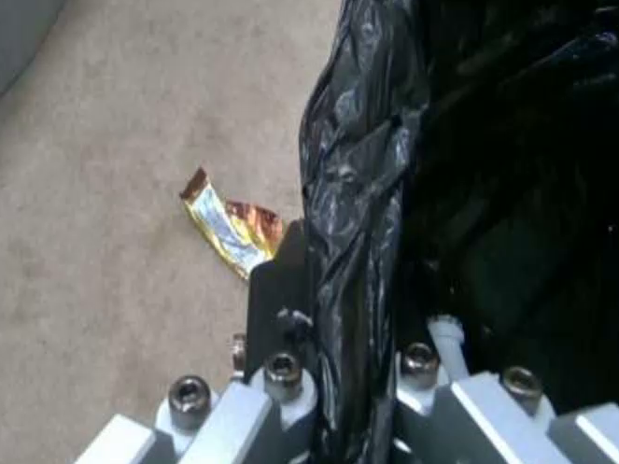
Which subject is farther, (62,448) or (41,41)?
(41,41)

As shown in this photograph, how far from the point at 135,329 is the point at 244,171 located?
0.687ft

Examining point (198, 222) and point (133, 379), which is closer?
point (133, 379)

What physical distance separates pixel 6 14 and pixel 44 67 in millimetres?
77

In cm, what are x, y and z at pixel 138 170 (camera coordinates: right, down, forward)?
(-22.1, -6.1, 56.4)

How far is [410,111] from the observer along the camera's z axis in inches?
4.95

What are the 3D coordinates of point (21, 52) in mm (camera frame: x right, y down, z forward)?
(-443, -209, 653)

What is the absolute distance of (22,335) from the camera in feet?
1.402

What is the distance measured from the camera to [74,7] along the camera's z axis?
75.6 centimetres

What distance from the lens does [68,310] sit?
1.470 feet

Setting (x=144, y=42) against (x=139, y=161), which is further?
(x=144, y=42)

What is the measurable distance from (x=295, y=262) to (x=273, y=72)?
57.9cm

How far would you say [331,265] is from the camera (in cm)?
11.3

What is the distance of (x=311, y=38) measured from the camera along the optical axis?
2.362 feet

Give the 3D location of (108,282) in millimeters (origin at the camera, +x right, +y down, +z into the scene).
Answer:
(-220, 41, 470)

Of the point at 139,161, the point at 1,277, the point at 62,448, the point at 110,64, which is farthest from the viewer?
the point at 110,64

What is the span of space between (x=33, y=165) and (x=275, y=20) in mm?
409

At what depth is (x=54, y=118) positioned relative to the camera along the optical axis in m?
0.612

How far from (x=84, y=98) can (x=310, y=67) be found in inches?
13.32

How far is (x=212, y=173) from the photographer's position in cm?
57.6

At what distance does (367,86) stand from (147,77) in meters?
0.620

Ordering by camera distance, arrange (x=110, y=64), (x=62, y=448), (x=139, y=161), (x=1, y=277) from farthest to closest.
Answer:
(x=110, y=64) → (x=139, y=161) → (x=1, y=277) → (x=62, y=448)

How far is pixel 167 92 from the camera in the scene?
2.140ft
